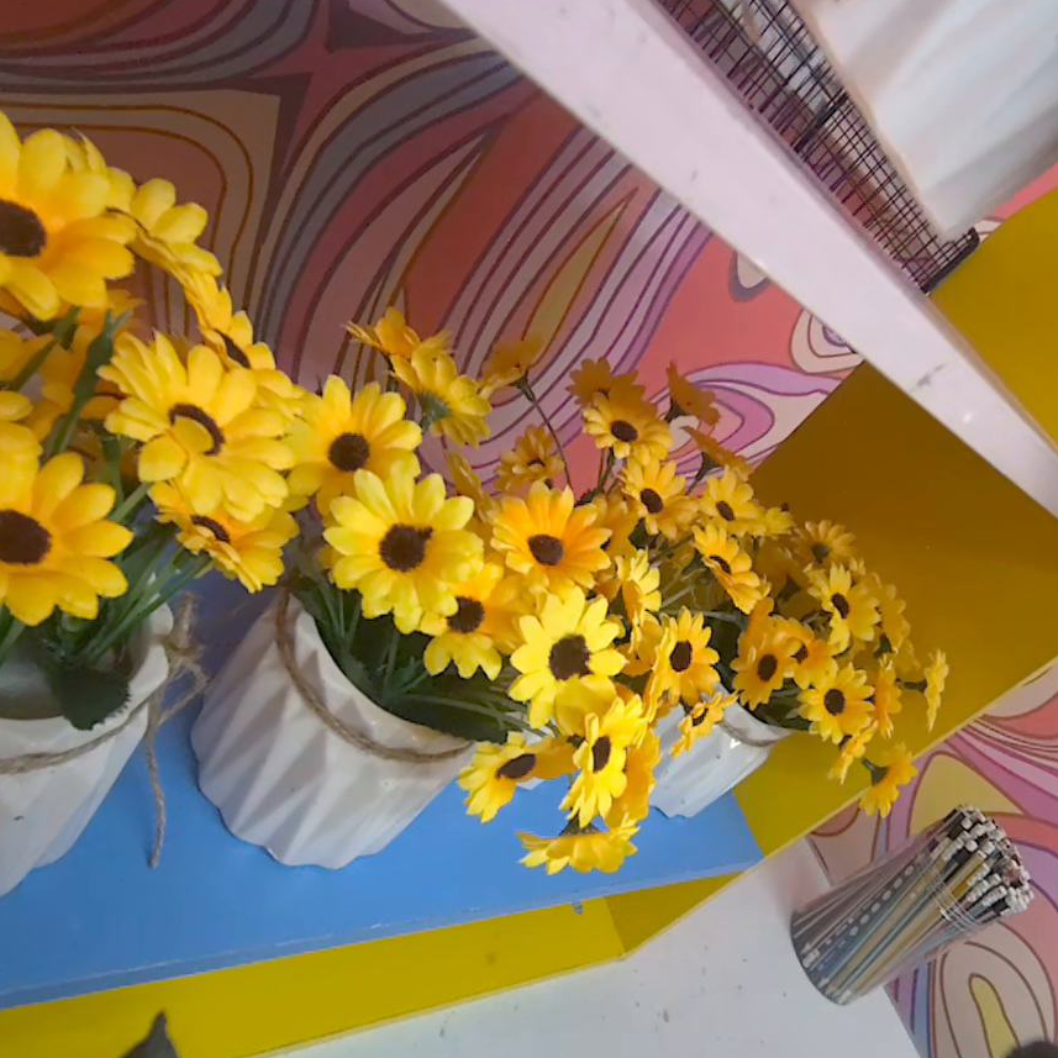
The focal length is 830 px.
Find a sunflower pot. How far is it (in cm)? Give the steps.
Location: (321, 774)
Edges: (216, 676), (403, 829)
Apparent size = √((403 - 216)² + (829 - 676)²) = 242 px
Real size ≈ 8.3 cm
Distance = focal length × real size / apparent size = 830 × 8.3 / 242 = 28.5 cm
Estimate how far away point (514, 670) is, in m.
0.240
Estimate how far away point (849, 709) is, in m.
0.408
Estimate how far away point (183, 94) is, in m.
0.430
